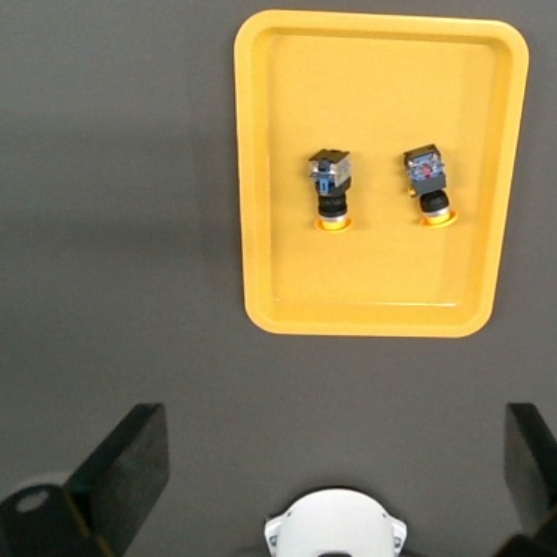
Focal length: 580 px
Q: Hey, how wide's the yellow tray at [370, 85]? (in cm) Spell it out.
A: twenty-six centimetres
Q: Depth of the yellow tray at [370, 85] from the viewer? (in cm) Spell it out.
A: fifty-five centimetres
